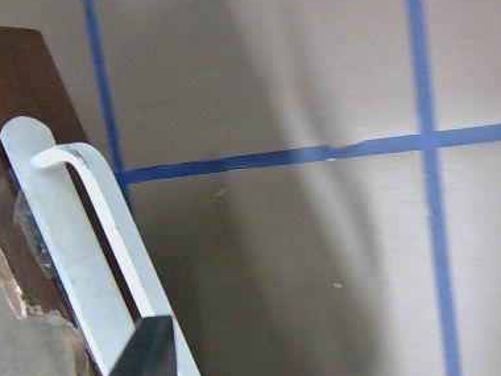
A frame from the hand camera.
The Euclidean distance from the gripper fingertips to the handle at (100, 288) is 15.9 centimetres.
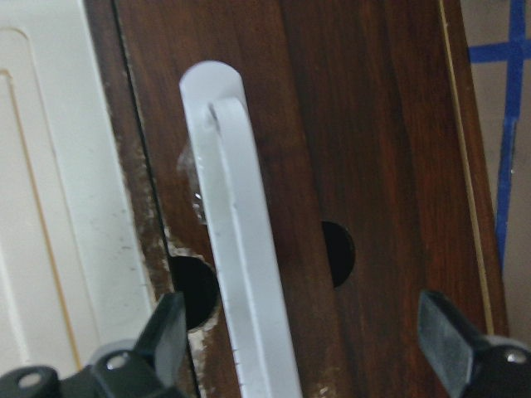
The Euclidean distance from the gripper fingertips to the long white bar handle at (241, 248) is 3.0 centimetres.
